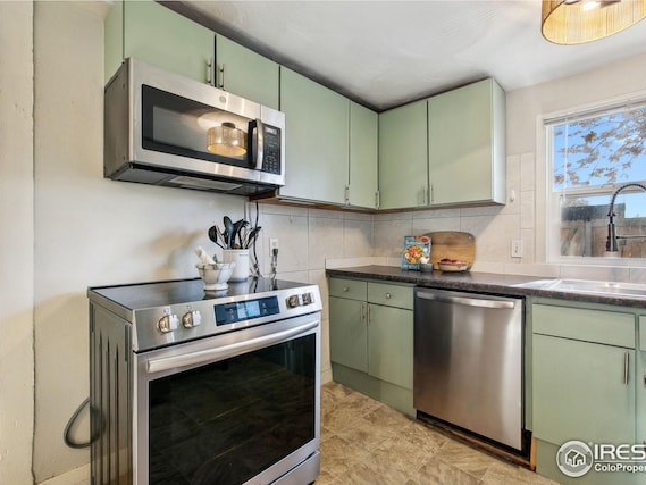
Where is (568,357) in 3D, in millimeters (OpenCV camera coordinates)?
(1165, 545, 1465)

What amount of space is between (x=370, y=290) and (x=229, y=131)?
1386 millimetres

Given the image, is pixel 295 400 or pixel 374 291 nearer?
pixel 295 400

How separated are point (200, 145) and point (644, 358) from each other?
6.95 ft

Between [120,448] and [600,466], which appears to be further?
[600,466]

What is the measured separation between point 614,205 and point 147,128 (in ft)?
8.41

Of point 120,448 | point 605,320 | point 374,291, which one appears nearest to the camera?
point 120,448

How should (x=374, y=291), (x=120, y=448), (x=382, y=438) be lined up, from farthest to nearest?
1. (x=374, y=291)
2. (x=382, y=438)
3. (x=120, y=448)

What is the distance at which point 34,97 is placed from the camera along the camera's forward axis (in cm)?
140

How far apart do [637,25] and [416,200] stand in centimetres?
144

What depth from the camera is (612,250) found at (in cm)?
177

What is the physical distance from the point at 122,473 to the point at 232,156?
4.27 feet

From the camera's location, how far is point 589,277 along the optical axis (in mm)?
1901

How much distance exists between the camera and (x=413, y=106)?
7.79 feet

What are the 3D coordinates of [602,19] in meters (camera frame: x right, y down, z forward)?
(1.13, -0.90, 1.24)

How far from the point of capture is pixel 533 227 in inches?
83.2

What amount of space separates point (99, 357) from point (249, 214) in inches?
43.0

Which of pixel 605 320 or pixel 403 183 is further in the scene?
pixel 403 183

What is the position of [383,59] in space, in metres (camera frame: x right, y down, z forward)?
(0.38, -1.13, 1.95)

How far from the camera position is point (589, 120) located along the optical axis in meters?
1.99

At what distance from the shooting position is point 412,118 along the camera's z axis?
7.81ft

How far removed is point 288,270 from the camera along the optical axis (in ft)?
7.55

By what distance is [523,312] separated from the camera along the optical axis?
5.24 ft
